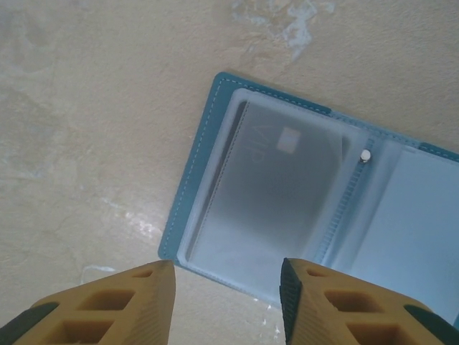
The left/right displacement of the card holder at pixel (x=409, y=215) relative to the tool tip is 8.4 centimeters right.
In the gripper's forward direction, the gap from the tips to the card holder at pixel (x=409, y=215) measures 4.1 centimeters.
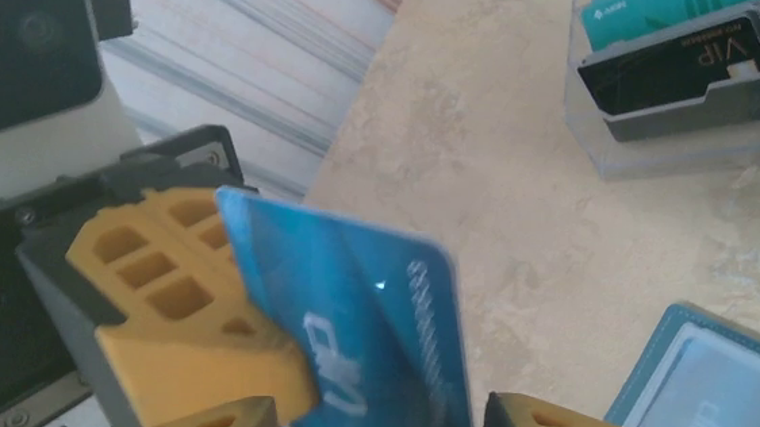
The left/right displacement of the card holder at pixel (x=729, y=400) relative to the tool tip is 14.2 centimeters right.
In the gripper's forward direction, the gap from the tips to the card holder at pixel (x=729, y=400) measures 9.5 centimeters.
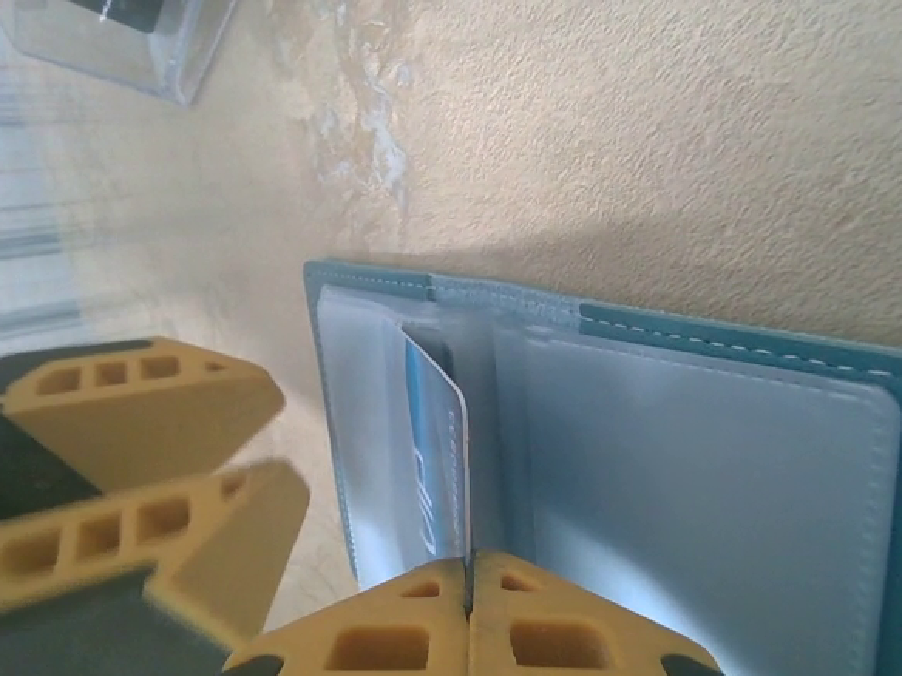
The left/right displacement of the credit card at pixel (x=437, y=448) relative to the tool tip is 0.7 centimeters left.
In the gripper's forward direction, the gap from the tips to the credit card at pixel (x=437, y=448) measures 3.4 centimeters.
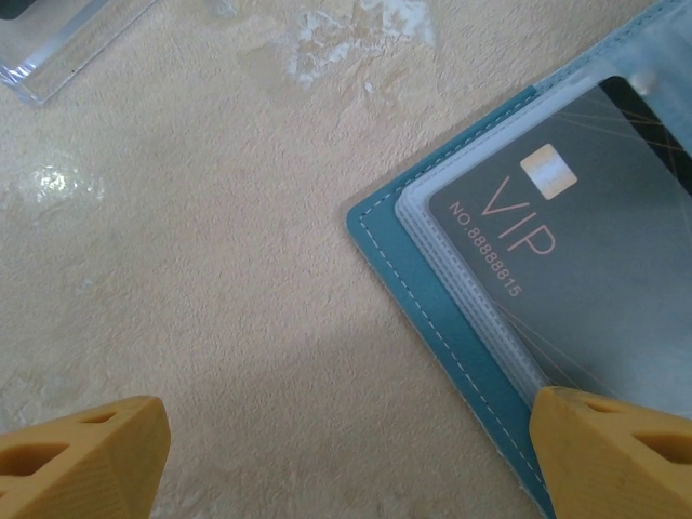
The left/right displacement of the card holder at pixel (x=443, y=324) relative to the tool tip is 2.4 centimeters right.
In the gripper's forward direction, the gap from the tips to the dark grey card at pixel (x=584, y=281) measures 1.3 centimeters.
